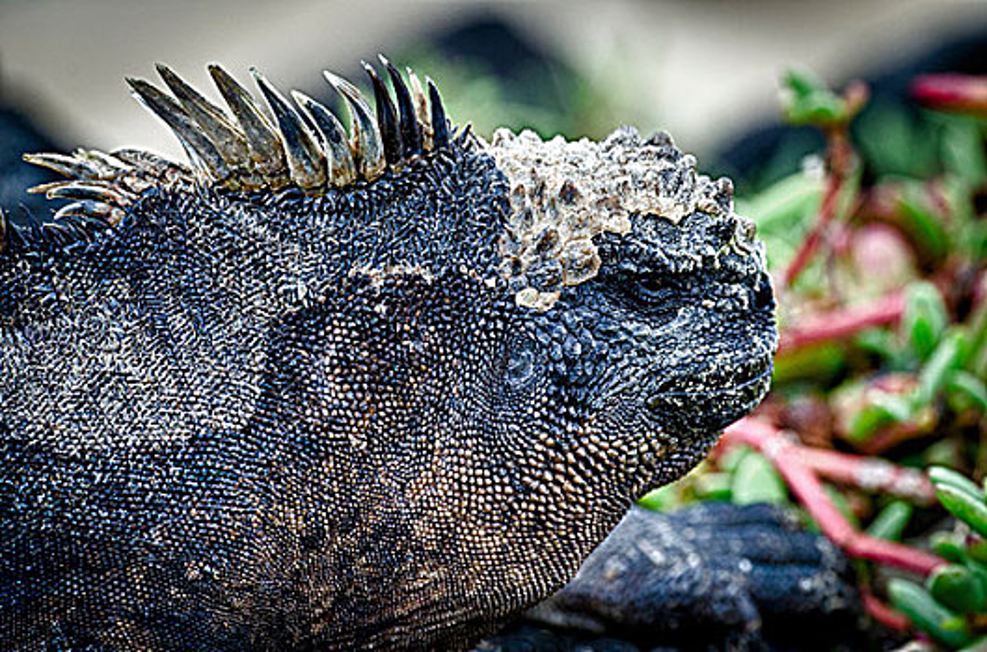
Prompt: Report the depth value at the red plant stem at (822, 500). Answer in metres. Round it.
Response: Roughly 0.43 m.

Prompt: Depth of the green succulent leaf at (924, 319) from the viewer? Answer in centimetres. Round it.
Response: The depth is 44 cm.

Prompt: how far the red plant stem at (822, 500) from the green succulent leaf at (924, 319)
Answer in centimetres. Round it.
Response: The distance is about 5 cm.

